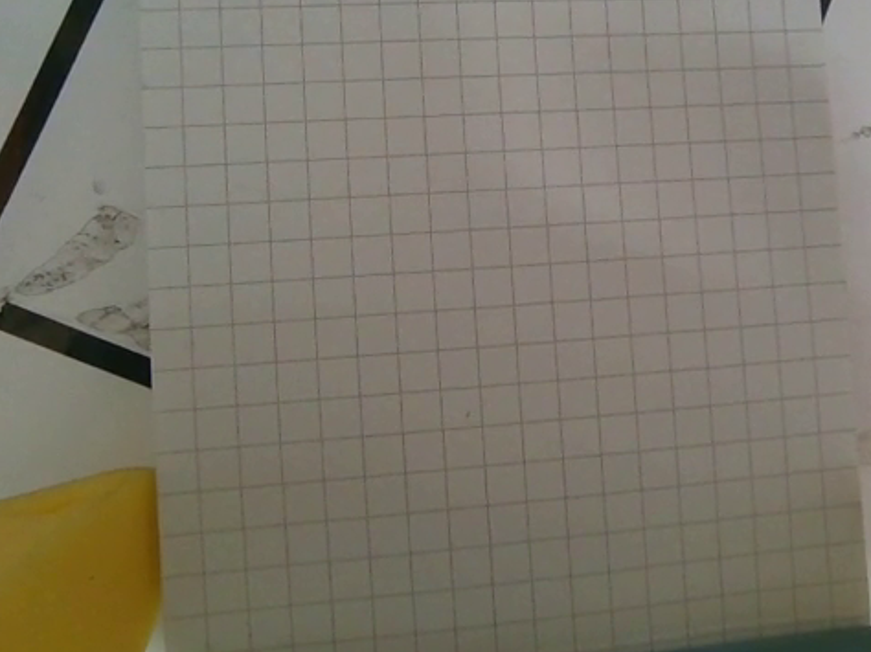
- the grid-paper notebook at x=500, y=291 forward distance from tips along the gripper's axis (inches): 0.9
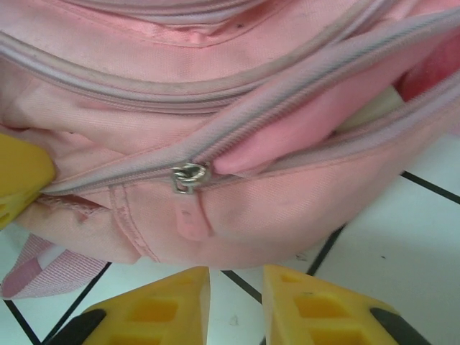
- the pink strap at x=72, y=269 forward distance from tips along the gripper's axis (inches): 2.3
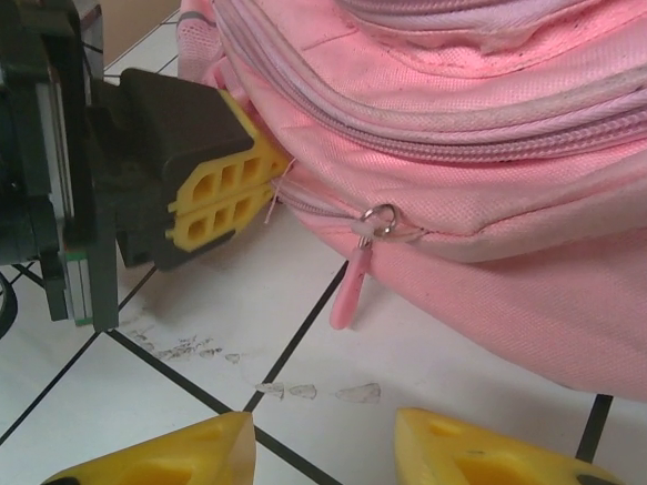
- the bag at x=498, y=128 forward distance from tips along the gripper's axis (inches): 1.5
